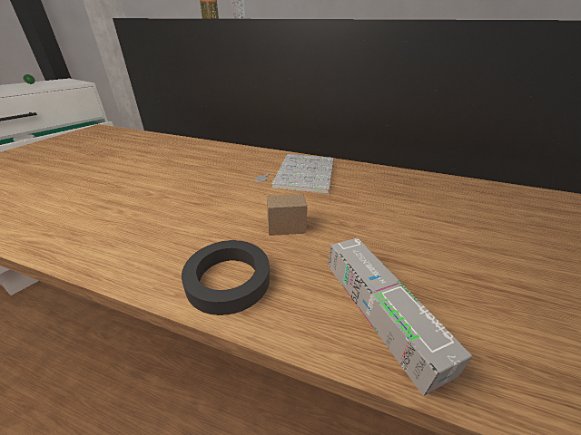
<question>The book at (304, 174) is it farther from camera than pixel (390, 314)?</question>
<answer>Yep.</answer>
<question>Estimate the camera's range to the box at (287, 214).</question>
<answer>About 42.9 centimetres.</answer>
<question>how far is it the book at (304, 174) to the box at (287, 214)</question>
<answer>About 21.8 centimetres.</answer>
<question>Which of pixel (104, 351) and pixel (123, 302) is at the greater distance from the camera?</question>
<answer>Pixel (104, 351).</answer>
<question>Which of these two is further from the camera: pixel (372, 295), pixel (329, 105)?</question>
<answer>Pixel (329, 105).</answer>
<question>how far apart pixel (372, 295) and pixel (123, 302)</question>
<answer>About 29.9 centimetres.</answer>
